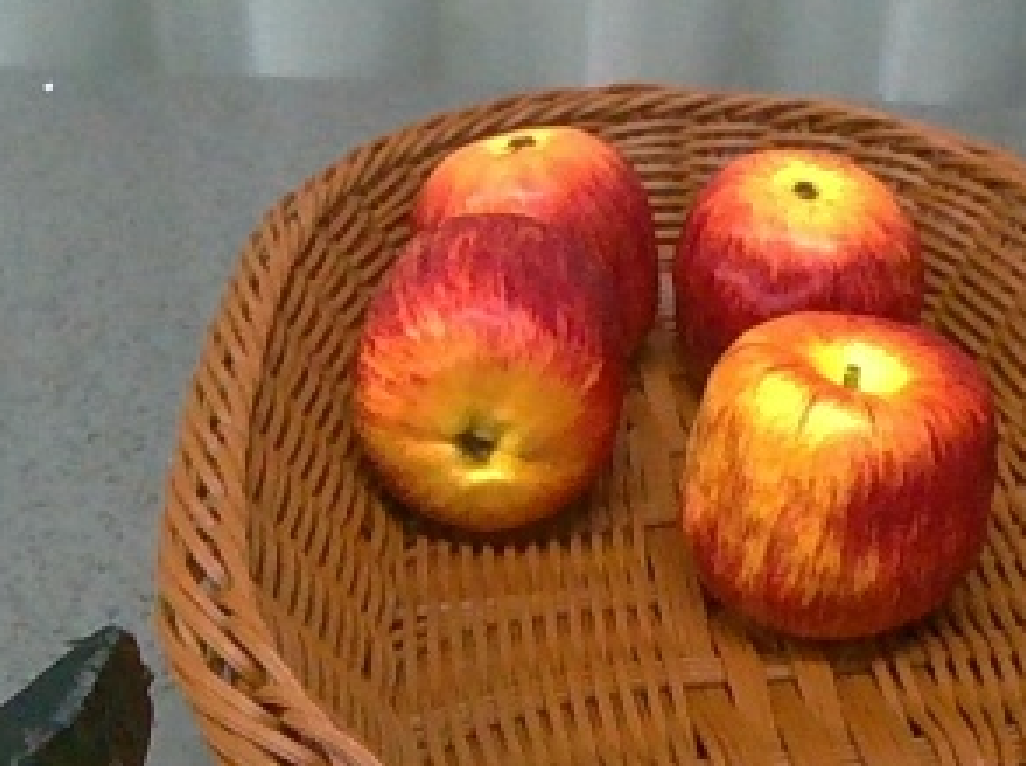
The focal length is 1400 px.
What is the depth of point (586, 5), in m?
0.660
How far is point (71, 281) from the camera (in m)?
0.480
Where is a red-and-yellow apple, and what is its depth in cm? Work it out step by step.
Position in the image: (838, 484)
Opposite edges: (816, 639), (862, 317)
Apparent size = sqrt((862 - 816)^2 + (639 - 317)^2) = 325 px
Physical size: about 7.0 cm
Distance from the camera = focal length * physical size / apparent size = 1400 * 7.0 / 325 = 30.2 cm
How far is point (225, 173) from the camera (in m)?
0.571
